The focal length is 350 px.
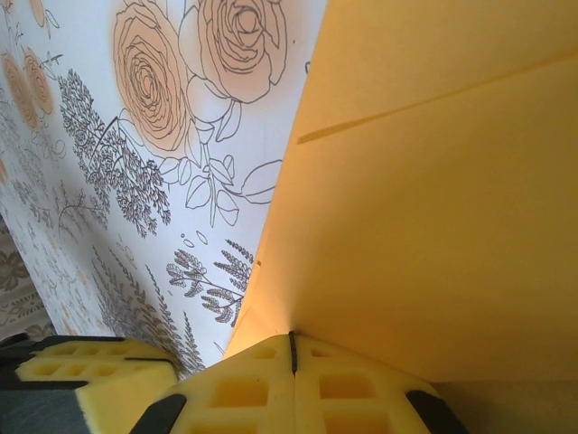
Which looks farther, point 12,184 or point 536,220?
point 12,184

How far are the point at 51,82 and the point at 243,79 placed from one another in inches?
4.97

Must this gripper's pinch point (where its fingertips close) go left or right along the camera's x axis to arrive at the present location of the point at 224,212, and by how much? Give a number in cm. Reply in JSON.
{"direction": "left", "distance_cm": 1.9}

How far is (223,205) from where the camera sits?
0.094 m

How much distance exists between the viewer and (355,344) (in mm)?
77

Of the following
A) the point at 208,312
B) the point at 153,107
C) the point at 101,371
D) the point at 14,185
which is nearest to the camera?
the point at 153,107

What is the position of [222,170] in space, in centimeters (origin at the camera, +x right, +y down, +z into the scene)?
(-1.7, -1.2, 8.9)

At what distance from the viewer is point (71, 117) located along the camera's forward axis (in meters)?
0.150

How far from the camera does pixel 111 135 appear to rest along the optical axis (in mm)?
128

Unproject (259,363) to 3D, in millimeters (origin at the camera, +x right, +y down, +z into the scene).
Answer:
(-7, 30, 73)

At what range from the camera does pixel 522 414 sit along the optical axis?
5.6cm

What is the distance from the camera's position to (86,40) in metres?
0.114

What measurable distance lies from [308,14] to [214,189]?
5.1cm

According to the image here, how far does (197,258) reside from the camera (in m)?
0.116

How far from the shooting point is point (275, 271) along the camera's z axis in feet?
0.286

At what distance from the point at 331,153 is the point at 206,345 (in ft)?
0.349

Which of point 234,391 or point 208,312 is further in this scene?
point 208,312

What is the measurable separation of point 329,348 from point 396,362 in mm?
16

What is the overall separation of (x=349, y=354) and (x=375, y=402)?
0.018 meters

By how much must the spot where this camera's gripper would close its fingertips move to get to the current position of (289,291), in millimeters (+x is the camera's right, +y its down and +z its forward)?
(-2, -17, -7)

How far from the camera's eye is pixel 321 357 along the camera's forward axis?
7.6 cm

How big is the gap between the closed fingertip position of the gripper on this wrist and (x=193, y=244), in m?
0.047

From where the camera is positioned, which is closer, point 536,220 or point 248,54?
point 536,220

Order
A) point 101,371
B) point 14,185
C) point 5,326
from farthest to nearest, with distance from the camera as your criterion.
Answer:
point 5,326
point 14,185
point 101,371

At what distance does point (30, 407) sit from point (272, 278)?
12.0 cm

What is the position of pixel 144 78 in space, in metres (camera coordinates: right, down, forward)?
(-0.041, -0.039, 0.098)

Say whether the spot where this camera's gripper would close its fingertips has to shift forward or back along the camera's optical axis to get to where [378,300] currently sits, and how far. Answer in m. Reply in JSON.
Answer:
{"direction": "back", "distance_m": 0.026}
